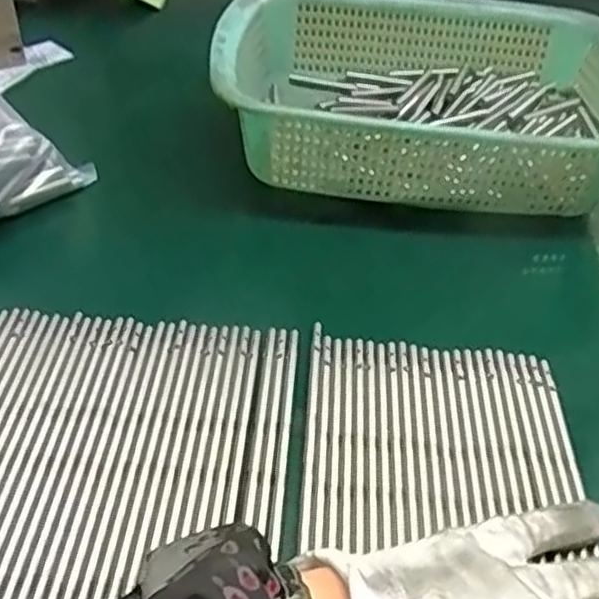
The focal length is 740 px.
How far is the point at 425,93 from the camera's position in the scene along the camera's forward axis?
60.6 cm

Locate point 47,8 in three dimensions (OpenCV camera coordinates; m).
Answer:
(-0.273, -0.315, 0.825)

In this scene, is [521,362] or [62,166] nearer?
[521,362]

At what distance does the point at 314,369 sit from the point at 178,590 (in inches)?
7.55

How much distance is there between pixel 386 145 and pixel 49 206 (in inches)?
9.18

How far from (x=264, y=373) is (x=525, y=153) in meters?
0.22

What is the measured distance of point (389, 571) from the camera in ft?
0.87

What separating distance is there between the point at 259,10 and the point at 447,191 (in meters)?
0.23

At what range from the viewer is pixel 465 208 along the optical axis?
511mm

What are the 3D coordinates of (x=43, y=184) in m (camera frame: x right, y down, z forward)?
(-0.172, -0.077, 0.508)

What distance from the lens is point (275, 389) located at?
0.39 meters

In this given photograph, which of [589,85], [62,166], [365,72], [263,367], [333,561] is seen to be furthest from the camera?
[365,72]

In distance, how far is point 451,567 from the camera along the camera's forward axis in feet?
0.91

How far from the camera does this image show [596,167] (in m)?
0.48

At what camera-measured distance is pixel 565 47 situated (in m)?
0.62

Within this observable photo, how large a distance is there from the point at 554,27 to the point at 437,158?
0.23 m

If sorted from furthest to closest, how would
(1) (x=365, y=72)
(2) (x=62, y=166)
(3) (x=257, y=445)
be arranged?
(1) (x=365, y=72)
(2) (x=62, y=166)
(3) (x=257, y=445)

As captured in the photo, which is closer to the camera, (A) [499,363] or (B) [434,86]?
(A) [499,363]

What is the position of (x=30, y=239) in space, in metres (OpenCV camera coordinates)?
(-0.183, -0.040, 0.511)

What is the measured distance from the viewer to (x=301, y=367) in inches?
15.72

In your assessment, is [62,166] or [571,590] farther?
[62,166]

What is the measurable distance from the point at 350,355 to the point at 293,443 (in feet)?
0.22

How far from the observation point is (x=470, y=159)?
1.550 feet
